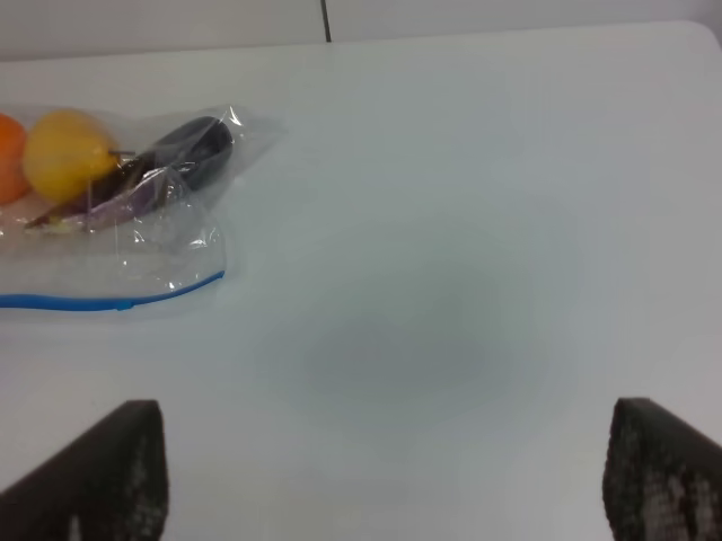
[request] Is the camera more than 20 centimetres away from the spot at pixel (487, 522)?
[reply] yes
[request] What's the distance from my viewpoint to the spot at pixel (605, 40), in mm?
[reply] 640 millimetres.
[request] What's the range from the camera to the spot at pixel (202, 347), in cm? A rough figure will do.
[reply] I'd estimate 46 centimetres.
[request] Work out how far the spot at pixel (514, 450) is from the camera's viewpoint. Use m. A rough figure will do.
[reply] 0.39 metres or so.
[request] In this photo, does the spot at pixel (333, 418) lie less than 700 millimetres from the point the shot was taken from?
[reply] yes
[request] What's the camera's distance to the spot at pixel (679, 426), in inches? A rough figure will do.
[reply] Approximately 4 inches.
